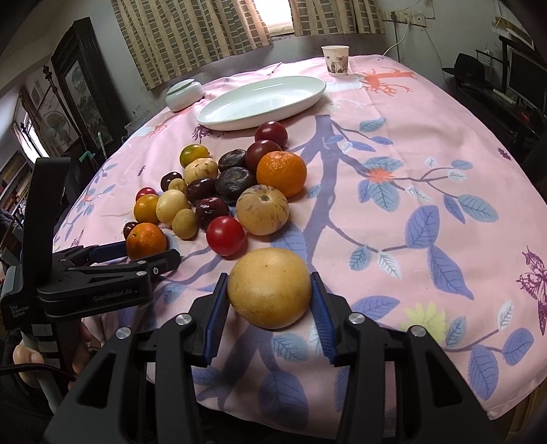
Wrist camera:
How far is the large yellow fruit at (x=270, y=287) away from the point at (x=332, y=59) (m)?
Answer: 0.560m
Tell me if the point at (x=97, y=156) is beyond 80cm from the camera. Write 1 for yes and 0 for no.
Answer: 1
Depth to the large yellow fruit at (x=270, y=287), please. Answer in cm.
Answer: 9.4cm
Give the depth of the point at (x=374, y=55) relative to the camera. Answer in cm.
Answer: 53.3cm
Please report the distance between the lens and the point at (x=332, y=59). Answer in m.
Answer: 0.409m
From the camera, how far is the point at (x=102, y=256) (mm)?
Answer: 164mm
